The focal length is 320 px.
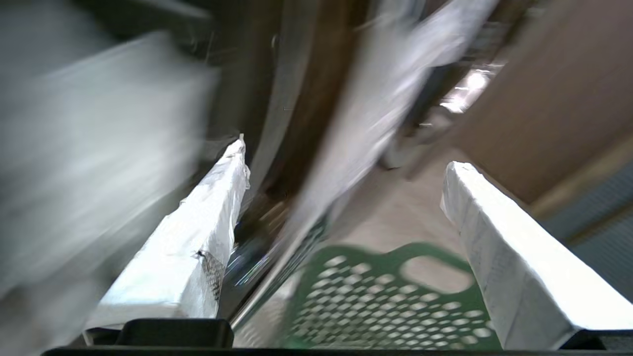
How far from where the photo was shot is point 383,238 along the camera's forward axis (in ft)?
3.063

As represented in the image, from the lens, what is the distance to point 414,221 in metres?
1.040

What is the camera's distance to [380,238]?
3.033ft
